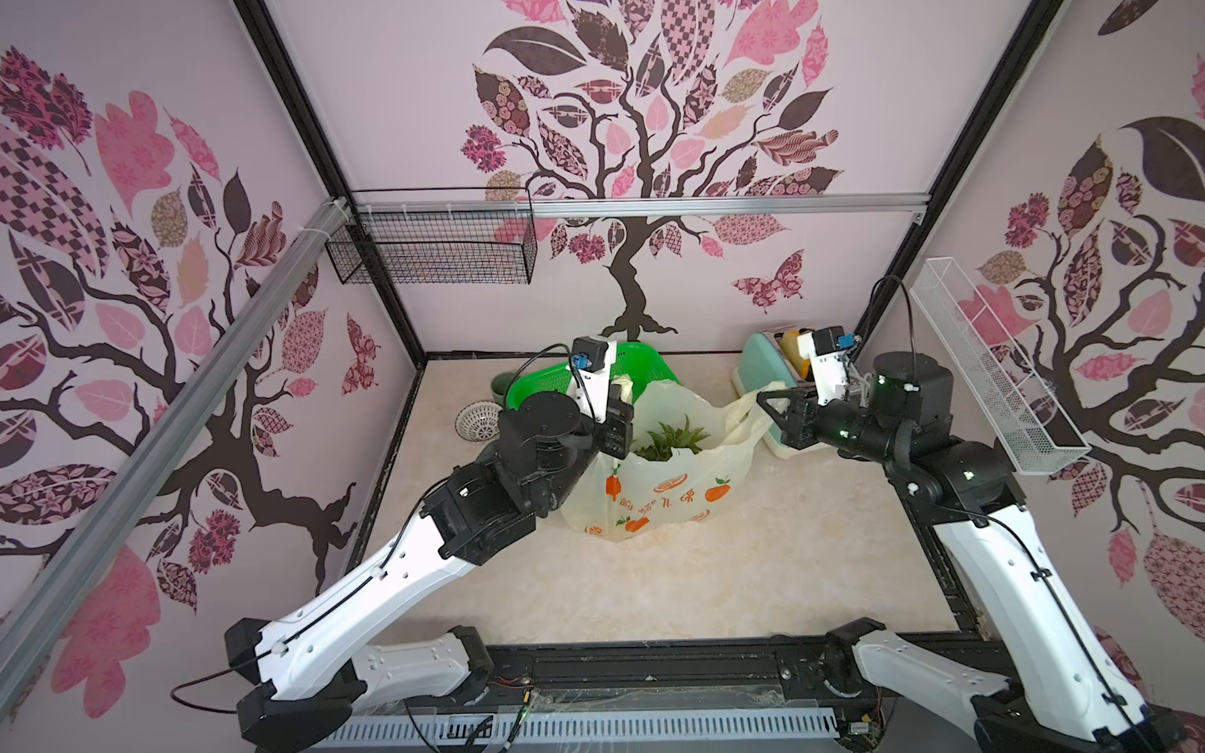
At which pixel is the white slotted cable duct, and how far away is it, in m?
(391, 733), 0.709 m
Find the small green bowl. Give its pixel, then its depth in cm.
(502, 383), 107.2 cm
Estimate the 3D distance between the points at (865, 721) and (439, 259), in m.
1.142
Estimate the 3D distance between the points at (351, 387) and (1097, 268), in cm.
129.7
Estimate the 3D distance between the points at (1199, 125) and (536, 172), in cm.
92.7
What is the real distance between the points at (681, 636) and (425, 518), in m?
0.567
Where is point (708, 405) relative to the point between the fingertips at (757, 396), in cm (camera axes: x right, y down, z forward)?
-4.5, 1.4, 11.6
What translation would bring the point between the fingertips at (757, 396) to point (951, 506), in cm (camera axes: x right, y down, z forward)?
10.9, 10.1, -22.3
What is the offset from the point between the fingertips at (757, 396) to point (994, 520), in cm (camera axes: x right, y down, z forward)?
13.7, 11.0, -23.8
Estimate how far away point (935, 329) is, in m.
0.892
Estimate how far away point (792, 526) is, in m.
0.931
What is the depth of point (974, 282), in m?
0.856
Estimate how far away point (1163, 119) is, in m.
0.563
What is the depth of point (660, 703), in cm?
73.7
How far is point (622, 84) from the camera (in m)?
0.791
